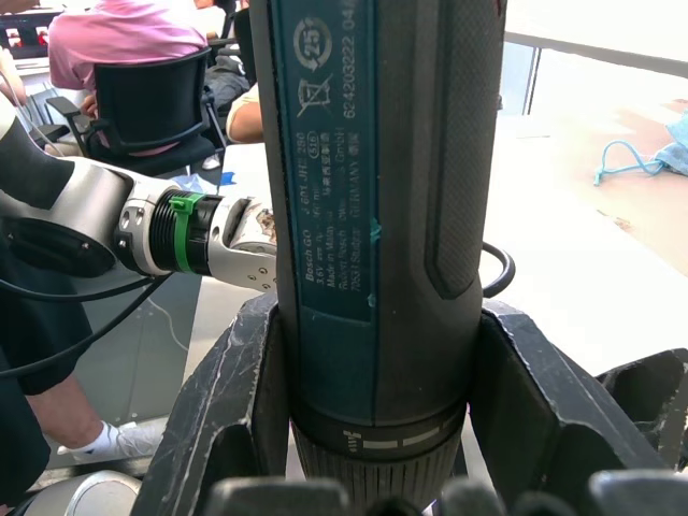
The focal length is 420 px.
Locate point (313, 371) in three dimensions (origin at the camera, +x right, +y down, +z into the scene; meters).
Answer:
(-0.006, 0.020, 0.073)

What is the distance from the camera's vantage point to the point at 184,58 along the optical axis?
126.1 cm

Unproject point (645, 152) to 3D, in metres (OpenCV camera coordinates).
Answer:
(0.375, -0.127, 0.532)

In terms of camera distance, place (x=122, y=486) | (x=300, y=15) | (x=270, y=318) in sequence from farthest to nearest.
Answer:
(x=122, y=486) → (x=270, y=318) → (x=300, y=15)

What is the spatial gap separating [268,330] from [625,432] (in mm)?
55

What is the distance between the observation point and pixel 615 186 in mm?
462

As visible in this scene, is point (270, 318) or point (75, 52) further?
point (75, 52)

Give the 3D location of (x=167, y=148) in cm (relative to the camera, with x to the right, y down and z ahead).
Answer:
(-63.3, -36.5, 147.2)

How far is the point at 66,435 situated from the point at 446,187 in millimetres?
1047

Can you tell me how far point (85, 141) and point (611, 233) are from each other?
1473mm

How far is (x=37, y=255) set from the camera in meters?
0.26

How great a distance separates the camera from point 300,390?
0.08 metres

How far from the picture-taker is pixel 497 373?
0.238ft

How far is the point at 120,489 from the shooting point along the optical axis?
0.34 meters

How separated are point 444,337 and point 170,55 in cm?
142.4

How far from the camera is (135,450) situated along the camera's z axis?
0.89m

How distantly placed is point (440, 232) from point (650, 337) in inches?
11.33

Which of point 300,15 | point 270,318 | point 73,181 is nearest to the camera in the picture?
point 300,15

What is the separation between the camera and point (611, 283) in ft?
1.06

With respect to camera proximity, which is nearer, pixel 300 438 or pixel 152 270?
pixel 300 438

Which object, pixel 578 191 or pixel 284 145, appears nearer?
pixel 284 145

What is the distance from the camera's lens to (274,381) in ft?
0.23

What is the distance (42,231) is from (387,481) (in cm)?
26.5
